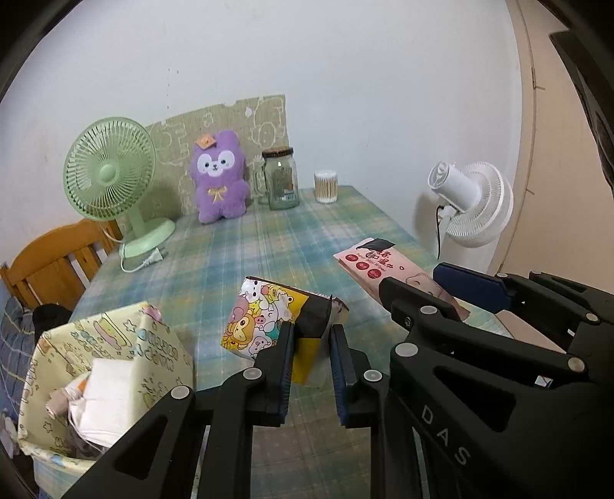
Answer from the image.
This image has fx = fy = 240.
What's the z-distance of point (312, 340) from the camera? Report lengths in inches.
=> roughly 4.5 in
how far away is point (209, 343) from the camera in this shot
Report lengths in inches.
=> roughly 10.1 in
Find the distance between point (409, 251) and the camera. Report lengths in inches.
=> roughly 14.8 in
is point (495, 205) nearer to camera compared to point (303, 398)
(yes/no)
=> no
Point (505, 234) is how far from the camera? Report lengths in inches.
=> roughly 35.6 in
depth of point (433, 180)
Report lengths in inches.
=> roughly 23.2 in
